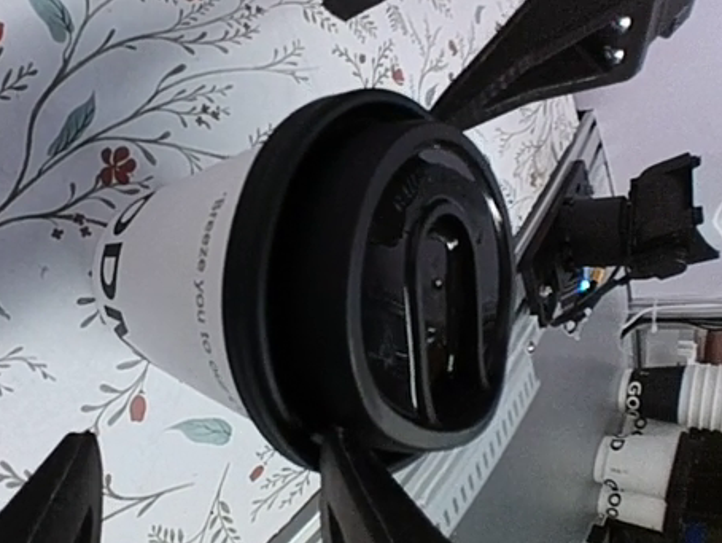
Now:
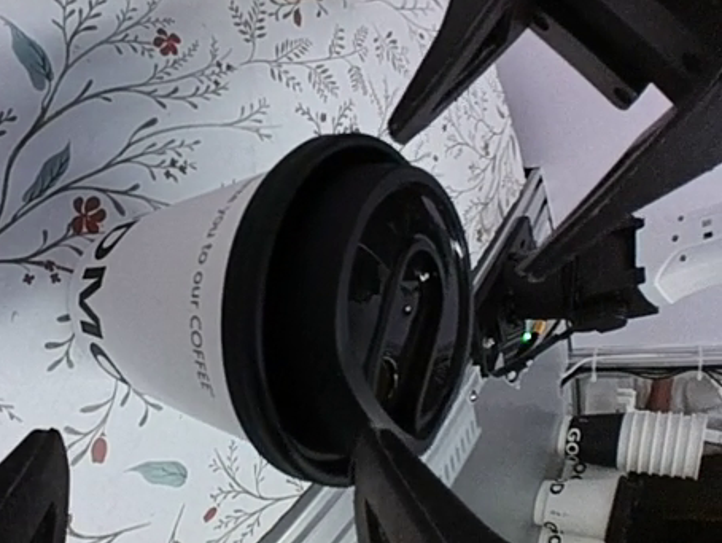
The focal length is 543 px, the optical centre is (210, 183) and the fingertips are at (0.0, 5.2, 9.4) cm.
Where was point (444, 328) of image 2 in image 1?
[483, 289]
